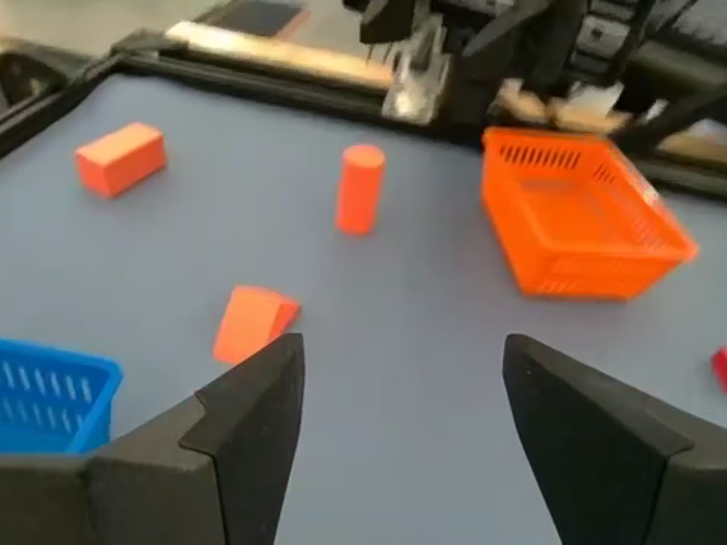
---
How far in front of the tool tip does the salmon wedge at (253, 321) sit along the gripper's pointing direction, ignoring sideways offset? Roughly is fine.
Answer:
roughly 16 cm
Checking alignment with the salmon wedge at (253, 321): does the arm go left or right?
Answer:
left
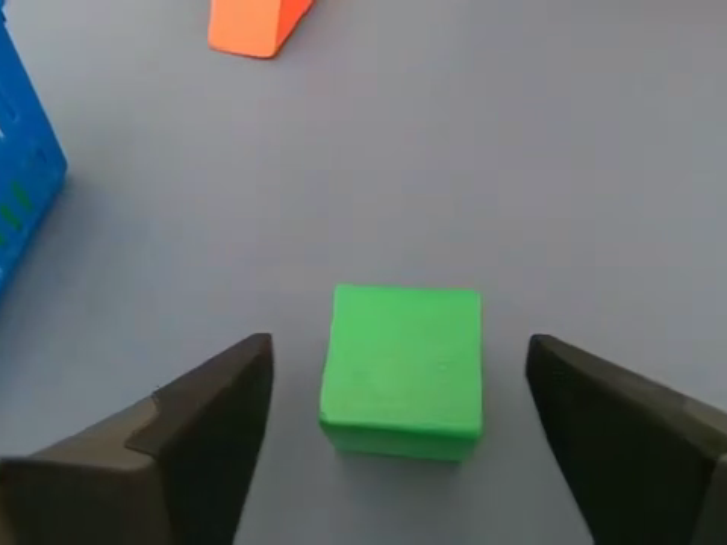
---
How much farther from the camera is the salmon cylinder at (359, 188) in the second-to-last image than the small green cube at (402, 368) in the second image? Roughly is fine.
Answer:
25 cm
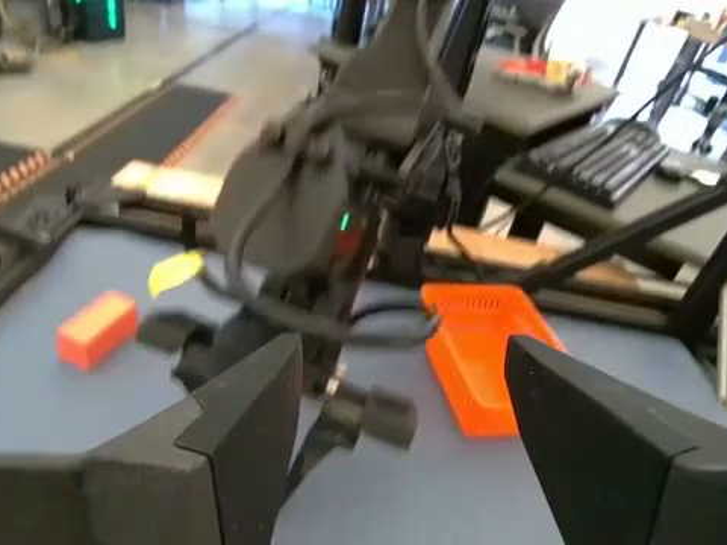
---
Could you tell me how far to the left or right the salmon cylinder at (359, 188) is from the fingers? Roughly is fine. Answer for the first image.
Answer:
1 cm to the left
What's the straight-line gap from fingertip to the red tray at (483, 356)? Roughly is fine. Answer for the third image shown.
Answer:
roughly 41 cm
